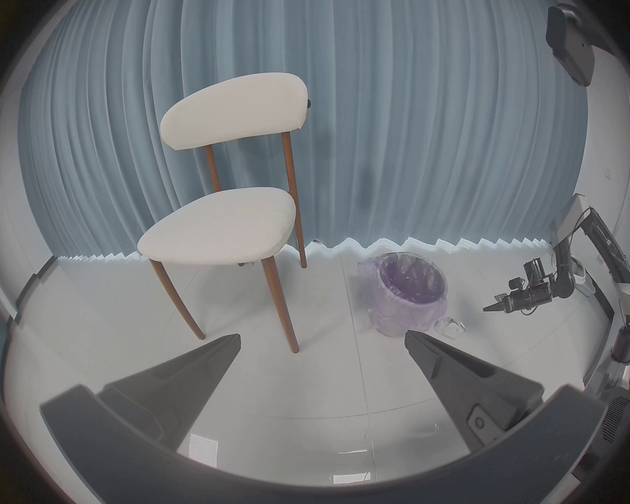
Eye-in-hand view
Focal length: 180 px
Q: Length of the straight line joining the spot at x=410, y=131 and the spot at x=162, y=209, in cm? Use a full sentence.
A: The straight-line distance between the spot at x=410, y=131 and the spot at x=162, y=209 is 130.8 centimetres.
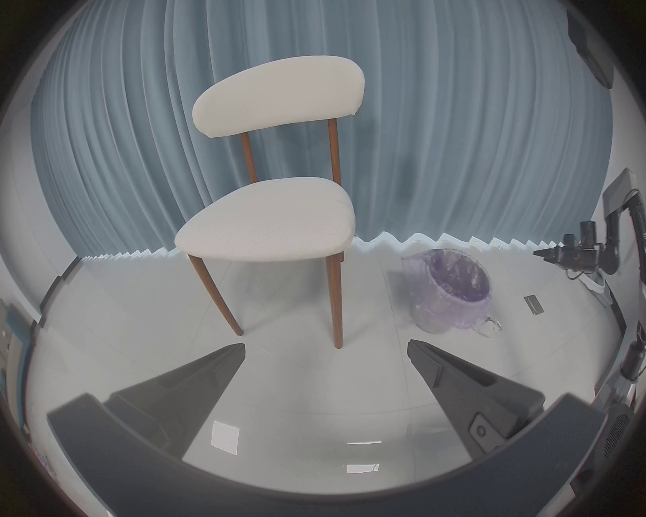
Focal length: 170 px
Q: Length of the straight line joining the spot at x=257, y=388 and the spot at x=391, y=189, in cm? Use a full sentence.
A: The straight-line distance between the spot at x=257, y=388 and the spot at x=391, y=189 is 98.5 centimetres.
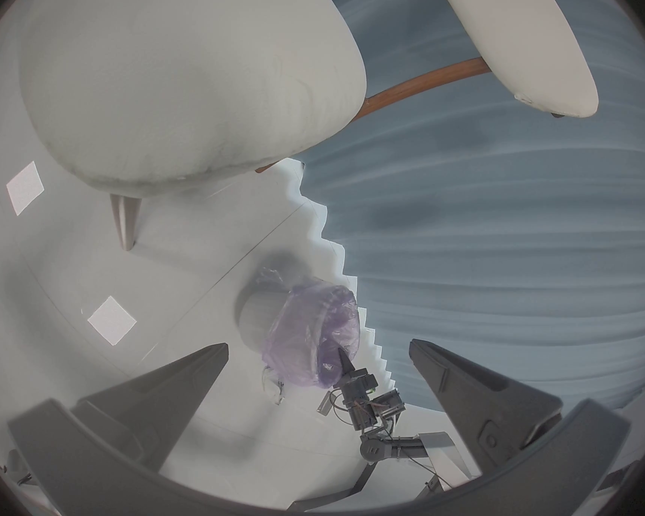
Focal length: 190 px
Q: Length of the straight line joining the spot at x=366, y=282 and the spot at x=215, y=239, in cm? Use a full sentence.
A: The straight-line distance between the spot at x=366, y=282 and the spot at x=215, y=239 is 69.2 centimetres.
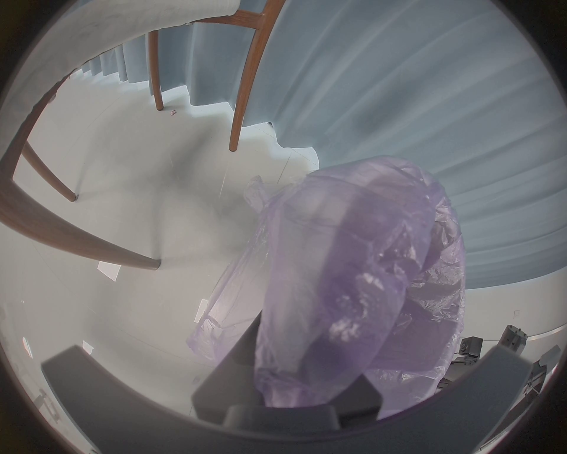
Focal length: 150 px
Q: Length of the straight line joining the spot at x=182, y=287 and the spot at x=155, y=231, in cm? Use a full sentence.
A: The straight-line distance between the spot at x=182, y=287 and the spot at x=155, y=231 is 16.8 centimetres.
